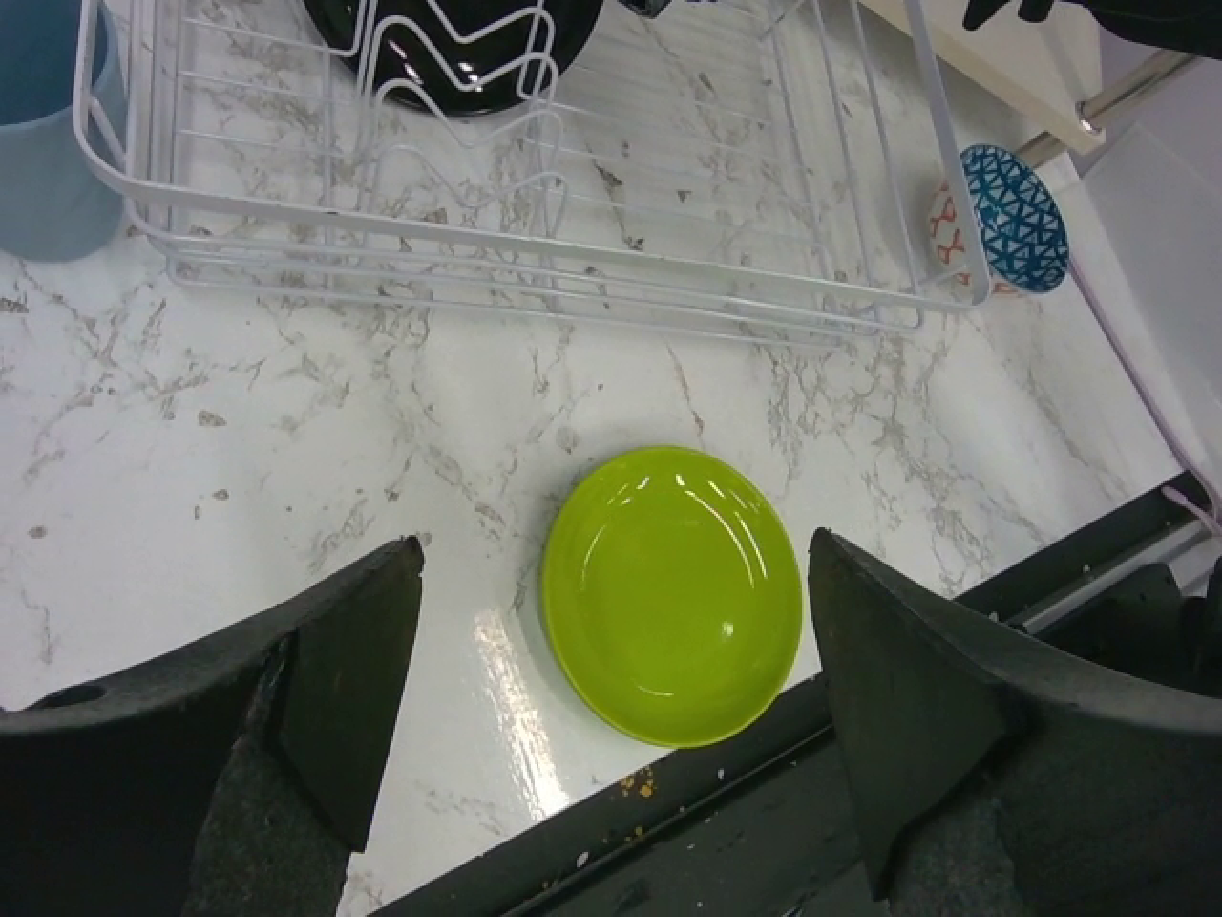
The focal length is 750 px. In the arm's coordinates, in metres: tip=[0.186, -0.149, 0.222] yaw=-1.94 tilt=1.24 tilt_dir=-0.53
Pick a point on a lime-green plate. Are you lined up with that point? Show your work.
Lime-green plate: pixel (673, 587)
Where the gripper would land if lowered vertically: (414, 640)
Gap right in the image ≈ 0.129 m
Gap up in the image ≈ 0.032 m
Image right, in the arm's axes = (cos(yaw), sin(yaw)) = (cos(-1.94), sin(-1.94)) = (-0.361, -0.933)
Image up, in the arm's axes = (-sin(yaw), cos(yaw)) = (0.933, -0.361)
Move = gap right × image right + gap up × image up = 0.129 × (-0.361, -0.933) + 0.032 × (0.933, -0.361) = (-0.017, -0.132) m
Goal = tip + move = (0.186, -0.149) + (-0.017, -0.132) = (0.169, -0.281) m
Distance to move = √((-0.017)² + (-0.132)²) = 0.133 m
Lined up (within 0.02 m)? 0.133 ≥ 0.02, so no
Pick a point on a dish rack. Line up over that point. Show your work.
Dish rack: pixel (711, 180)
Where the gripper would land if lowered vertically: (414, 640)
Gap right in the image ≈ 0.164 m
Gap up in the image ≈ 0.297 m
Image right, in the arm's axes = (cos(yaw), sin(yaw)) = (cos(-1.94), sin(-1.94)) = (-0.361, -0.933)
Image up, in the arm's axes = (-sin(yaw), cos(yaw)) = (0.933, -0.361)
Move = gap right × image right + gap up × image up = 0.164 × (-0.361, -0.933) + 0.297 × (0.933, -0.361) = (0.218, -0.260) m
Goal = tip + move = (0.186, -0.149) + (0.218, -0.260) = (0.404, -0.409) m
Distance to move = √(0.218² + (-0.260)²) = 0.339 m
Lined up already (within 0.02 m)? 0.339 ≥ 0.02, so no
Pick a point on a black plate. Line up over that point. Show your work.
Black plate: pixel (405, 58)
Where the gripper would land if lowered vertically: (414, 640)
Gap right in the image ≈ -0.036 m
Gap up in the image ≈ 0.283 m
Image right, in the arm's axes = (cos(yaw), sin(yaw)) = (cos(-1.94), sin(-1.94)) = (-0.361, -0.933)
Image up, in the arm's axes = (-sin(yaw), cos(yaw)) = (0.933, -0.361)
Move = gap right × image right + gap up × image up = -0.036 × (-0.361, -0.933) + 0.283 × (0.933, -0.361) = (0.277, -0.069) m
Goal = tip + move = (0.186, -0.149) + (0.277, -0.069) = (0.463, -0.218) m
Distance to move = √(0.277² + (-0.069)²) = 0.285 m
Lined up already (within 0.02 m)? 0.285 ≥ 0.02, so no
